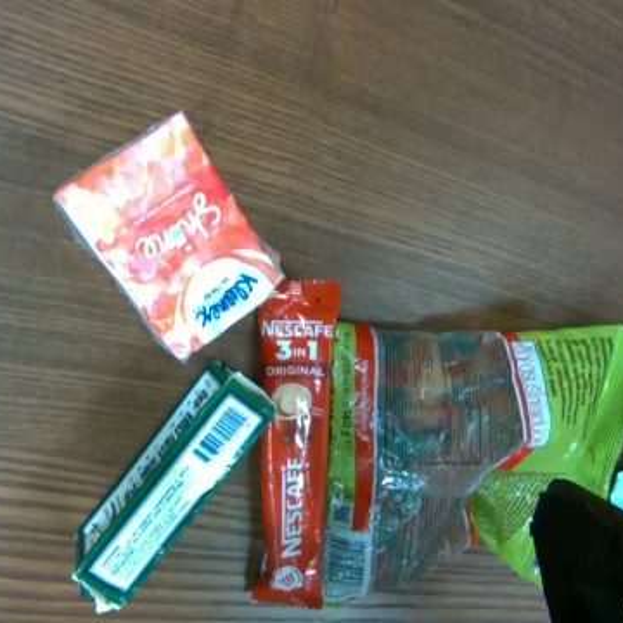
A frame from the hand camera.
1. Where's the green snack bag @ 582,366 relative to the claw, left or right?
right
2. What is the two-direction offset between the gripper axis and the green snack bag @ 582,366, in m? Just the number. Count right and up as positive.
0.150, -0.064
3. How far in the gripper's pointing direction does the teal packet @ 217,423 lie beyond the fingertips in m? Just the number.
0.099
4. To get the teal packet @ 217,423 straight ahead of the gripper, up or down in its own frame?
down
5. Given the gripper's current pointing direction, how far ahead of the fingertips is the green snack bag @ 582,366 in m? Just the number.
0.152
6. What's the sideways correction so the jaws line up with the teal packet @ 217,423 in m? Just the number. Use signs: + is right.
-0.015
